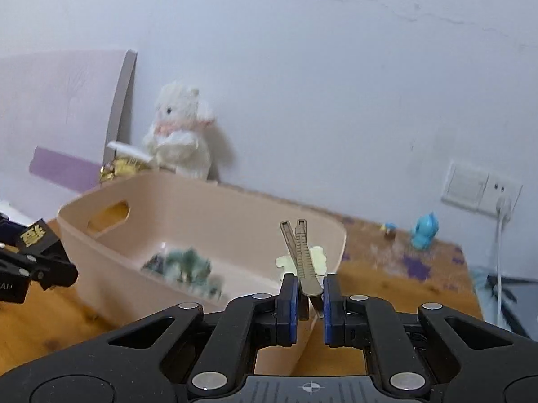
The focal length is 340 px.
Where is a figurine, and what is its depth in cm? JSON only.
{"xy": [425, 230], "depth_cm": 63.7}
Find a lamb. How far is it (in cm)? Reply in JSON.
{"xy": [180, 135], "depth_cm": 64.3}
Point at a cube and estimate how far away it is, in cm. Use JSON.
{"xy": [37, 239], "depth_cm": 18.8}
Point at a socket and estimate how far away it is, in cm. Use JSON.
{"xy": [482, 187], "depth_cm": 65.8}
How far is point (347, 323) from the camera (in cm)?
9.4
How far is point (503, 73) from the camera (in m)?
0.573
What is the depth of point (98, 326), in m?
0.311
